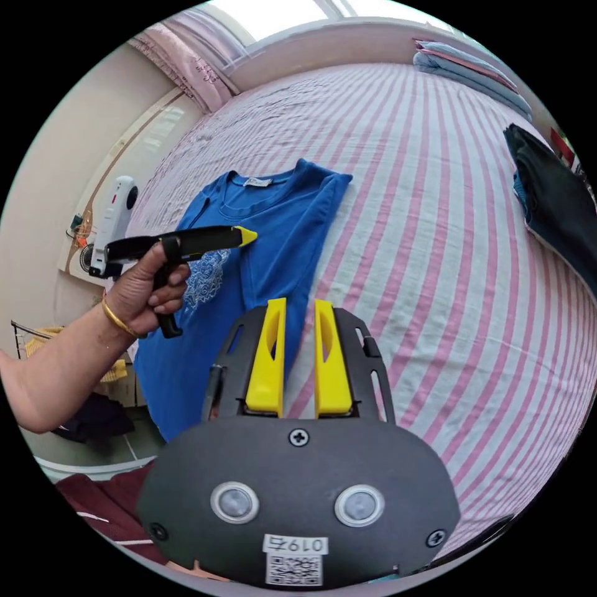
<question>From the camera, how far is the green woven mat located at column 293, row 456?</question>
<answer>I can't spot any green woven mat.</answer>
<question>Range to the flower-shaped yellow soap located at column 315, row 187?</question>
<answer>I don't see any flower-shaped yellow soap in this image.</answer>
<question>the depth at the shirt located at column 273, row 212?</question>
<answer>27.8 cm</answer>
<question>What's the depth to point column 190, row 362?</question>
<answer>29.5 cm</answer>
